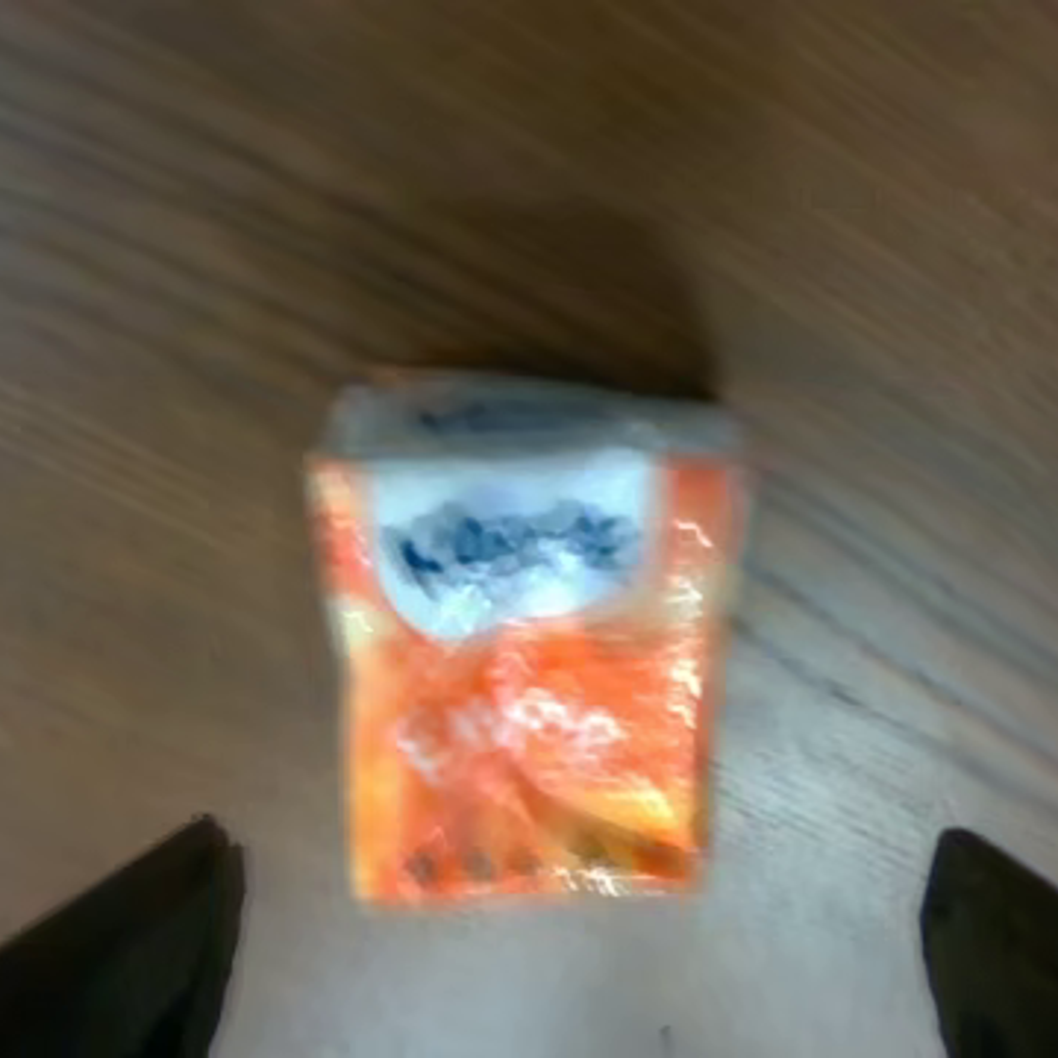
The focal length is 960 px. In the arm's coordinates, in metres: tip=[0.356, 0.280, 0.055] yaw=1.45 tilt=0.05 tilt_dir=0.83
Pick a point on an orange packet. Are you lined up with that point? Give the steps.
Orange packet: pixel (521, 501)
Where the gripper would land: (565, 657)
Error right in the image ≈ -0.006 m
Error up in the image ≈ 0.023 m
Image right, in the arm's axes = (cos(yaw), sin(yaw)) = (cos(1.45), sin(1.45)) = (0.121, 0.993)
Image up, in the arm's axes = (-sin(yaw), cos(yaw)) = (-0.993, 0.121)
Move = error right × image right + error up × image up = -0.006 × (0.121, 0.993) + 0.023 × (-0.993, 0.121) = (-0.024, -0.003) m
Target = tip + move = (0.356, 0.280) + (-0.024, -0.003) = (0.332, 0.277) m
Distance to move = √((-0.024)² + (-0.003)²) = 0.024 m
Lined up (within 0.02 m)? 0.024 ≥ 0.02, so no
